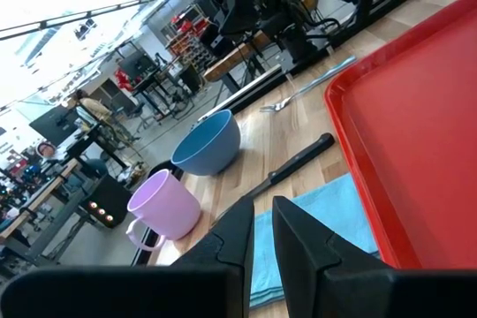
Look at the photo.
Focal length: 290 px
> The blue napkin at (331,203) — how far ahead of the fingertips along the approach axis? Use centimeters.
17.1 centimeters more.
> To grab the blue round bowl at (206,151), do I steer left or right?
The blue round bowl at (206,151)? left.
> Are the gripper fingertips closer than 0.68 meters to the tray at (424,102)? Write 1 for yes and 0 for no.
1
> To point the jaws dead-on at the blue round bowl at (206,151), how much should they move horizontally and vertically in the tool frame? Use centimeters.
The alignment correction needed for the blue round bowl at (206,151) in the end effector's frame is 7.0 centimeters to the left and 9.7 centimeters down.
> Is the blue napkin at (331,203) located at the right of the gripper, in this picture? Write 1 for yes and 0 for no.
1
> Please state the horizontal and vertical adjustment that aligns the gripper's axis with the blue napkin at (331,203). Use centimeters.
To line the gripper up with the blue napkin at (331,203) in its own frame, it should move 8.5 centimeters to the right and 8.9 centimeters down.
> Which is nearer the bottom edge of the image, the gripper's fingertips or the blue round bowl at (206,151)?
The gripper's fingertips are nearer the bottom of the image than the blue round bowl at (206,151).
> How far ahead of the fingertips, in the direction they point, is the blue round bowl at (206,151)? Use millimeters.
The blue round bowl at (206,151) is 371 millimeters ahead.
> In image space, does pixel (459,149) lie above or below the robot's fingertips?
In the photo, pixel (459,149) is above the robot's fingertips.
